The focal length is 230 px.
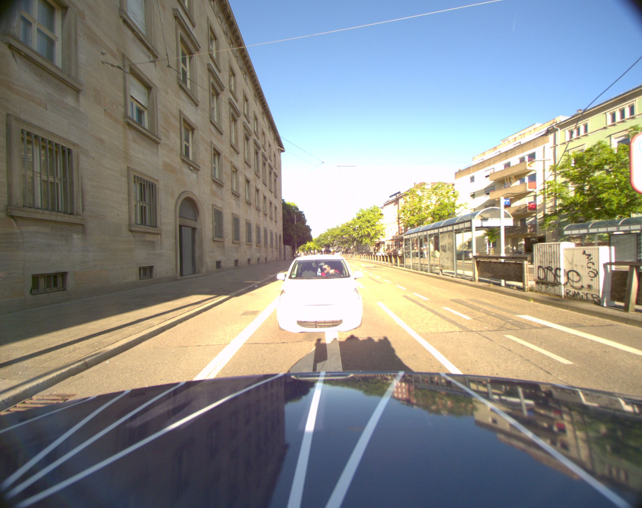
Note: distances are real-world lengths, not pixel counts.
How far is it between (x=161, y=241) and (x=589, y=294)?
14719mm

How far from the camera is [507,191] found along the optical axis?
32.1 meters

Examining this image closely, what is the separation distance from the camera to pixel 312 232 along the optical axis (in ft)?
232

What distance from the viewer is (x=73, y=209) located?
7002mm

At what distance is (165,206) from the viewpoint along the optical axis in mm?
11038

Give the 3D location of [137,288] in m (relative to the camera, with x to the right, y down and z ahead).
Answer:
(-7.25, 1.36, 9.27)

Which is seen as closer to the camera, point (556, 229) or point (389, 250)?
point (556, 229)

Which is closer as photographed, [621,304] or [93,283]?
[621,304]

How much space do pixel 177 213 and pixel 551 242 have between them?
129ft

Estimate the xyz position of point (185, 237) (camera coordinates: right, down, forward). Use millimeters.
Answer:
(-7528, -886, 13008)

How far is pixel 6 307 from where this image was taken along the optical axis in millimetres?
5494

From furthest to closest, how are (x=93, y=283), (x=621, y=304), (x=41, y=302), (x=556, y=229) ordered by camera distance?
(x=556, y=229), (x=93, y=283), (x=41, y=302), (x=621, y=304)

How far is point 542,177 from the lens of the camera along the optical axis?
95.9 ft

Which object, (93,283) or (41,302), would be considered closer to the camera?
(41,302)

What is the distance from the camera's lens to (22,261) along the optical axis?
229 inches

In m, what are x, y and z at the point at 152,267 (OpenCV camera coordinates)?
(-7.29, 0.61, 10.16)

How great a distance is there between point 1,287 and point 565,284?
13.6 m

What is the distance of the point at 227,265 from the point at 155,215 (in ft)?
25.6

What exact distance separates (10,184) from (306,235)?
55.7 m

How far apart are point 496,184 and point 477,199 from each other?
12.2 feet

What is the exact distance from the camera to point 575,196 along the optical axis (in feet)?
68.7

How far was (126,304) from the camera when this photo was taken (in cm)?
727

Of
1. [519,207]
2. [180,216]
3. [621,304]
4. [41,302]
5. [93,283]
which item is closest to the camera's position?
[621,304]
